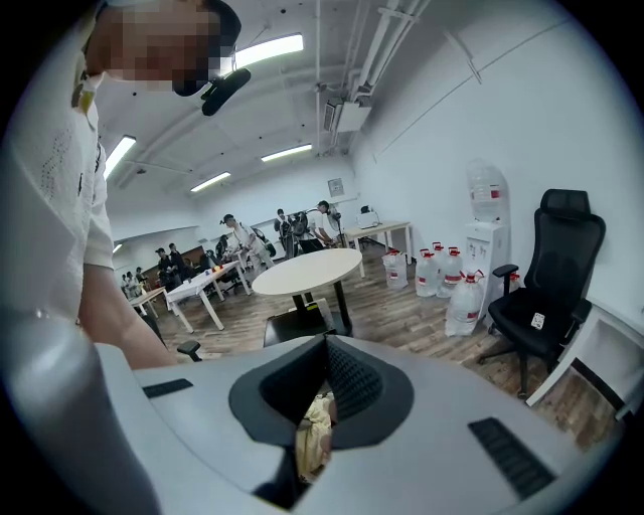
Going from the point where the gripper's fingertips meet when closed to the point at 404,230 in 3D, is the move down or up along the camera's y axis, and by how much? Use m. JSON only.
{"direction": "up", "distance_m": 0.669}

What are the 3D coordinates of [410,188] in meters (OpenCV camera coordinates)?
(1.625, -1.312, 2.454)

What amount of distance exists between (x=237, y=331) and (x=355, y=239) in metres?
2.51

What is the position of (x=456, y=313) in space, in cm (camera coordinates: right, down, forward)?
(120.6, 49.9, 106.0)

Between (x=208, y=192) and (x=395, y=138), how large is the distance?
275.00 inches

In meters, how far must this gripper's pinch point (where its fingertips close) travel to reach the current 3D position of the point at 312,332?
0.99

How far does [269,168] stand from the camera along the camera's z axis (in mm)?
5344

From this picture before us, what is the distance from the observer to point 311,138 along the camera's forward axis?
416.1cm

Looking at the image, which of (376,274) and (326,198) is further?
(326,198)

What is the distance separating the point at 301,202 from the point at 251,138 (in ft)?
9.67

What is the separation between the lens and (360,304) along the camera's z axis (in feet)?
6.73

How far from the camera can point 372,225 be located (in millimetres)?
2957

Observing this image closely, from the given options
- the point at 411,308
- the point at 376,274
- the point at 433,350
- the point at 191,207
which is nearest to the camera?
the point at 433,350

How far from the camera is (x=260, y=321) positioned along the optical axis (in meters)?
2.25

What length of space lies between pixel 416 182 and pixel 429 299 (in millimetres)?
1951

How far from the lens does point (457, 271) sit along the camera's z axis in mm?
1506

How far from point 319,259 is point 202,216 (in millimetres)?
6792

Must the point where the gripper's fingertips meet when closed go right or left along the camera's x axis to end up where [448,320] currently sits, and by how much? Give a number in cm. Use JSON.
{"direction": "right", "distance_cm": 123.4}

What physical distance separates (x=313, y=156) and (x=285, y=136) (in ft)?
5.71

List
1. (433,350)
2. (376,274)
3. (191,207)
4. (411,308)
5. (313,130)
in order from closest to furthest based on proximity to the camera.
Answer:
(433,350) < (411,308) < (376,274) < (313,130) < (191,207)

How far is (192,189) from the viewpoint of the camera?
3644mm

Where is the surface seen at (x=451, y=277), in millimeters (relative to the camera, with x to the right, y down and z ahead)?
(1616, 236, 1563)

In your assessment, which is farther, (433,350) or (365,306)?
(365,306)

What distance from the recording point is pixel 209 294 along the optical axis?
12.420 ft

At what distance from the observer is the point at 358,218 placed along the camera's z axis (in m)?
3.06

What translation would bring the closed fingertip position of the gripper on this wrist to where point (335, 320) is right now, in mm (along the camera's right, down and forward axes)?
(158, 717, 1684)

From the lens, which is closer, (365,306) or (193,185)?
(365,306)
